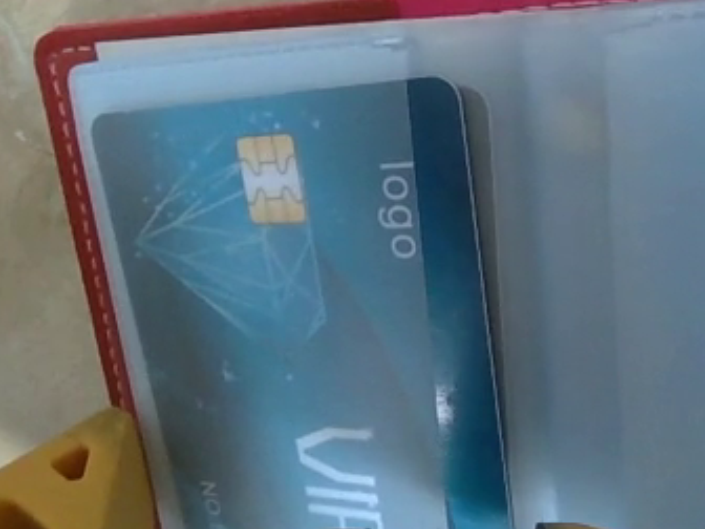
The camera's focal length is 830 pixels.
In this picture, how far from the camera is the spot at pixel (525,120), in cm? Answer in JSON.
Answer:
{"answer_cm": 8.9}
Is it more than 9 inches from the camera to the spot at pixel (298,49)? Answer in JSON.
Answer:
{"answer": false}
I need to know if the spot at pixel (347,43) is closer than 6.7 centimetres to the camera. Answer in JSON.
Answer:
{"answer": false}
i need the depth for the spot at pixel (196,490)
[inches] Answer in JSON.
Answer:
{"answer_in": 5.0}
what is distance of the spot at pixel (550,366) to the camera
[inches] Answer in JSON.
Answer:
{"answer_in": 3.8}
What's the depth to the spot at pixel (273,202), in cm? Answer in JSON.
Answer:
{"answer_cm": 10.4}
